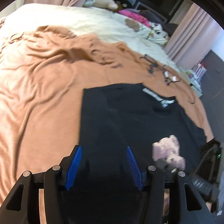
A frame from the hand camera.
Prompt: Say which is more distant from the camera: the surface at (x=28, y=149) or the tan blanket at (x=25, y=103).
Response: tan blanket at (x=25, y=103)

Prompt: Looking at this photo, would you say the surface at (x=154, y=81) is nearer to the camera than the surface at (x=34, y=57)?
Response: no

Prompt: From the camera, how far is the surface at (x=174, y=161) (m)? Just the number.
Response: 0.242

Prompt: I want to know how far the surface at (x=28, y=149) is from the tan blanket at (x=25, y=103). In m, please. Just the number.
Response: 0.102

